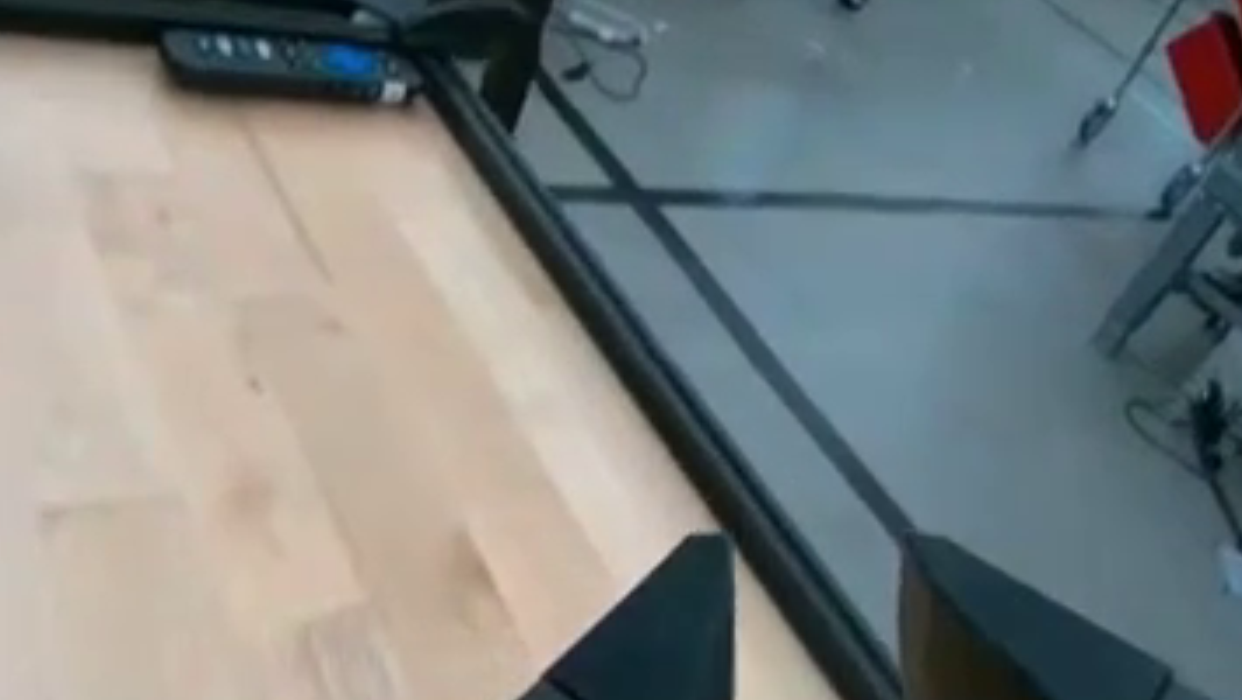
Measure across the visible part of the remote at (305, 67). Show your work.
Actual span ≈ 13.4 cm
Edge pixels: (161, 57), (415, 76)
Span in pixels = √((415 − 161)² + (76 − 57)²) = 255 px
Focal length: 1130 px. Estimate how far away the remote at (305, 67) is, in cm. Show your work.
Depth = focal length × actual span ÷ span in pixels = 1130 × 13.4 ÷ 255 = 59.4 cm
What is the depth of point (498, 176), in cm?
62.1
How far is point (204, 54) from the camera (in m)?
0.58
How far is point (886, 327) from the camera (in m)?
2.48
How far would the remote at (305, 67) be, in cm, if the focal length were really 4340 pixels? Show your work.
Depth = focal length × actual span ÷ span in pixels = 4340 × 13.4 ÷ 255 = 228.1 cm
